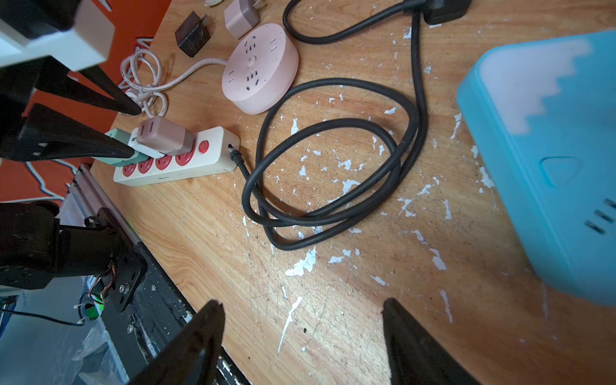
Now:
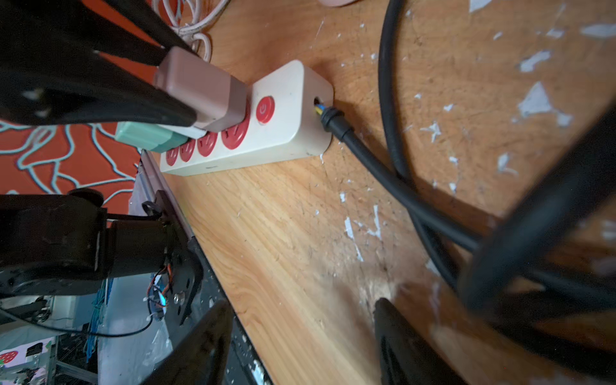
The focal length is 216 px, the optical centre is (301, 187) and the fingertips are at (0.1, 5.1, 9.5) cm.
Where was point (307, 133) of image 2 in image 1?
[224, 159]
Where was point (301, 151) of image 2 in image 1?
[222, 168]
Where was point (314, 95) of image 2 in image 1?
[228, 143]
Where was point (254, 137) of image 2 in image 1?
[196, 160]
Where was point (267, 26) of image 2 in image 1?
[210, 106]
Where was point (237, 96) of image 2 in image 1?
[188, 138]
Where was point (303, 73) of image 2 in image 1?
[223, 133]
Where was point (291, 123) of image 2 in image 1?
[216, 154]
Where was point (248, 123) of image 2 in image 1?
[193, 152]
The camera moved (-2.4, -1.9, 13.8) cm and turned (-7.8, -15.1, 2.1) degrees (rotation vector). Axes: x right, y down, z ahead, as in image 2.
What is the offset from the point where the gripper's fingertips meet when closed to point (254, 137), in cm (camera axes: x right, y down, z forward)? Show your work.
In image 1: (196, 160)
Lens distortion: small, but non-square pixels can throw off triangulation
Estimated depth ≈ 13.5 cm
Right of the camera ≈ -2.9 cm
Down from the camera ≈ -2.9 cm
From the fingertips = (right, down, depth) − fingertips = (-2.9, -2.9, 13.5) − (0.1, 5.1, 9.5) = (-3.0, -8.0, 4.0) cm
If I closed now, would that point be between the fingertips? no
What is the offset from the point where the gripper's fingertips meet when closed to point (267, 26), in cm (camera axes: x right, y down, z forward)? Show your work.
In image 1: (210, 106)
Lens distortion: small
Without the rotation = (210, 106) rotated by (7.8, 15.1, -2.1) degrees = (265, 80)
Shift in y = 80 − 26 = 54 px
Pixels from centre = 80 − 187 = -107 px
Depth = (focal length × move down − pixels from centre × move ahead) ÷ shift = (216 × (-1.9) − (-107) × 13.8) ÷ 54 = (-410.4 − (-1476.6)) ÷ 54 = 1066.2 ÷ 54 = 19.7 cm
Right of the camera ≈ -3.1 cm
Down from the camera ≈ -13.7 cm
From the fingertips = (right, down, depth) − fingertips = (-3.1, -13.7, 19.7) − (0.1, 5.1, 9.5) = (-3.2, -18.8, 10.2) cm
If I closed now, would that point be between the fingertips? no
